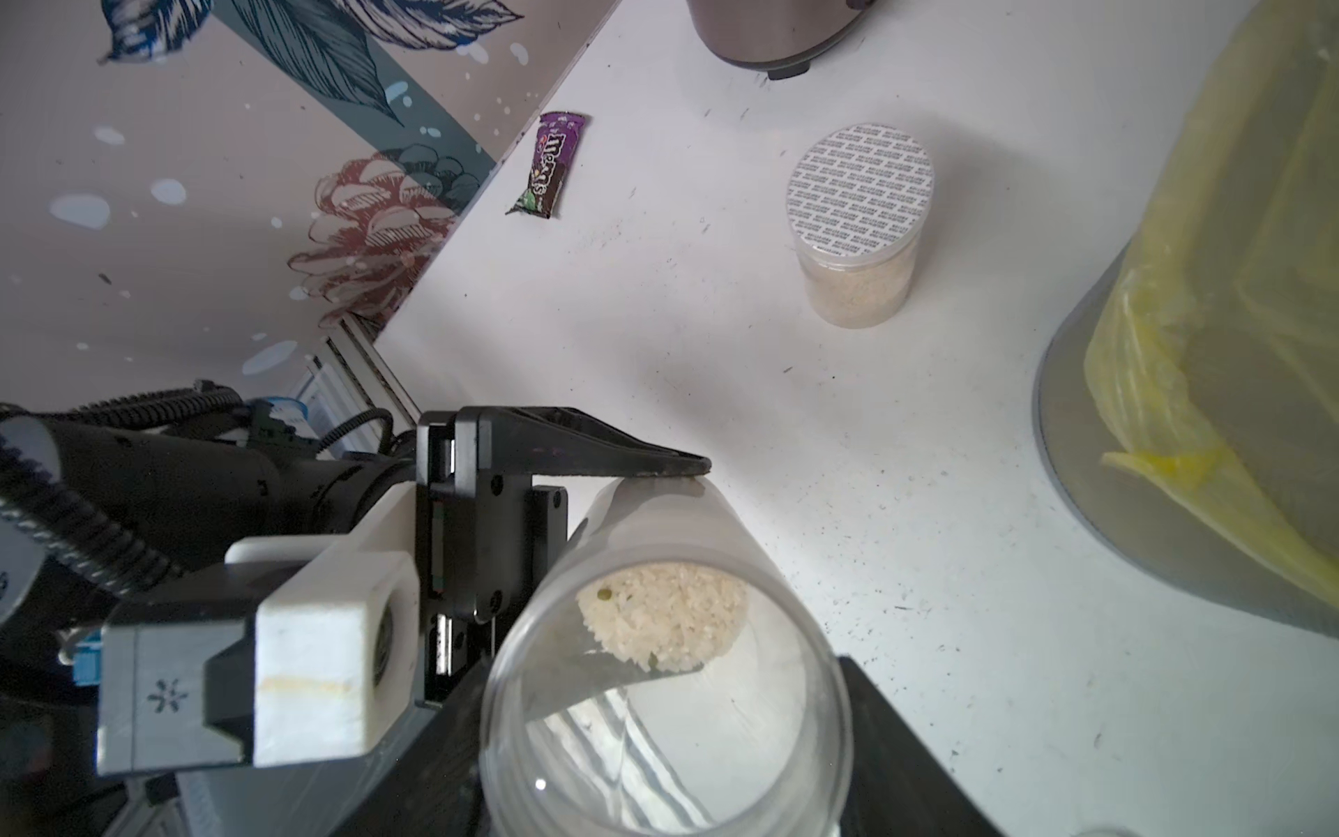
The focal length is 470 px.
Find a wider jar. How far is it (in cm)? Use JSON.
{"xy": [859, 224], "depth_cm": 28.2}
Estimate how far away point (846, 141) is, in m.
0.294
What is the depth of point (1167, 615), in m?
0.289
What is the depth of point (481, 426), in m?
0.161
